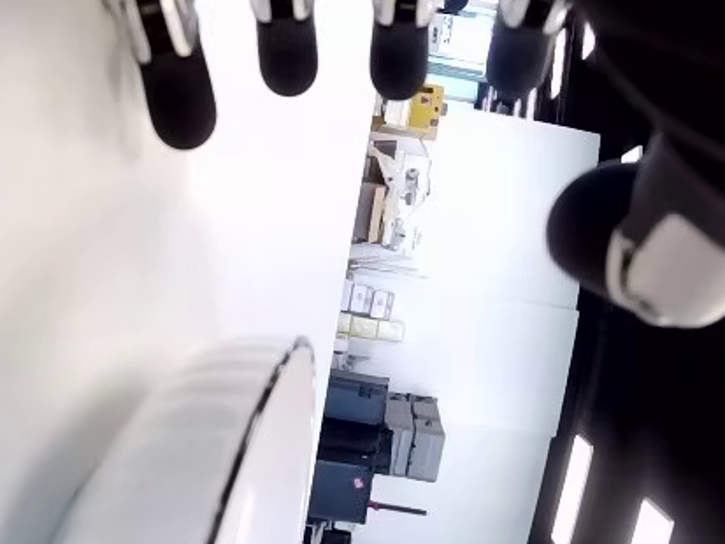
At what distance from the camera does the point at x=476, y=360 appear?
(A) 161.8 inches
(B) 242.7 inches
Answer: (A) 161.8 inches
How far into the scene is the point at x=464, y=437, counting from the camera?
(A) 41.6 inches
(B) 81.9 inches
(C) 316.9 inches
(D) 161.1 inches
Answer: (D) 161.1 inches
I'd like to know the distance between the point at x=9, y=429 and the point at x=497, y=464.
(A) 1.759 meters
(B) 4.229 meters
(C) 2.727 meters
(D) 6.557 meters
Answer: (B) 4.229 meters
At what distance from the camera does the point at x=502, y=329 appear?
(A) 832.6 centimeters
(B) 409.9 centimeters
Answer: (B) 409.9 centimeters
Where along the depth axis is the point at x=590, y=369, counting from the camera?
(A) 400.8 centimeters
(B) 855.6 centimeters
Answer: (A) 400.8 centimeters
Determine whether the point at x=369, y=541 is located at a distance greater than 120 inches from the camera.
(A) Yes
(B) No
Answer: (A) Yes
